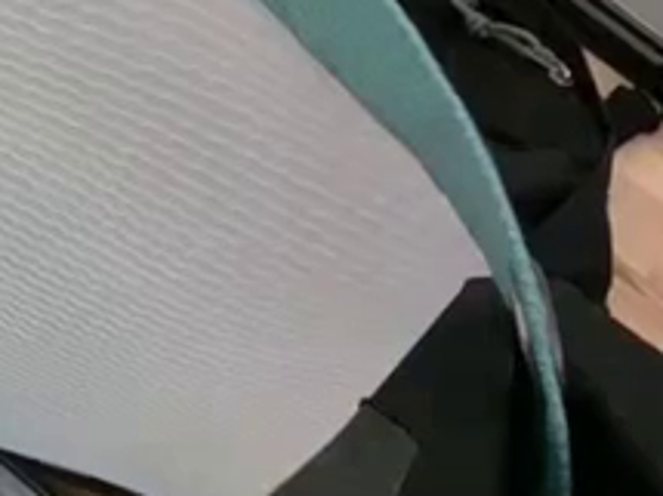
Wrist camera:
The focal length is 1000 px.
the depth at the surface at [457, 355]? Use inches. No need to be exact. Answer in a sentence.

The surface at [457, 355] is at a depth of 3 in.

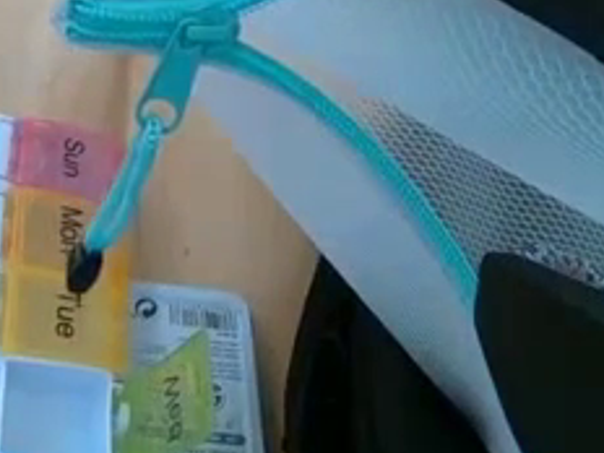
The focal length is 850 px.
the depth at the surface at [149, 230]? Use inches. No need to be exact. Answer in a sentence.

The surface at [149, 230] is at a depth of 13 in.

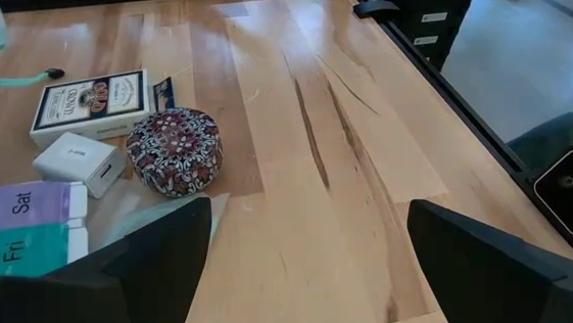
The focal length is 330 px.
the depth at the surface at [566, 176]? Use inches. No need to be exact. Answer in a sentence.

The surface at [566, 176] is at a depth of 8 in.

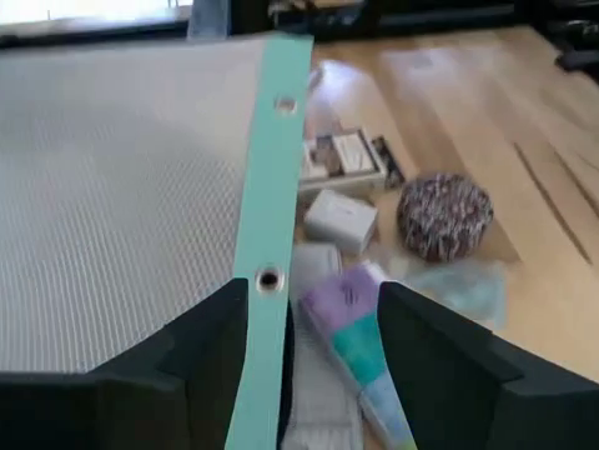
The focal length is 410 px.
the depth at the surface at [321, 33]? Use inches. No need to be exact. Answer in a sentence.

The surface at [321, 33] is at a depth of 21 in.

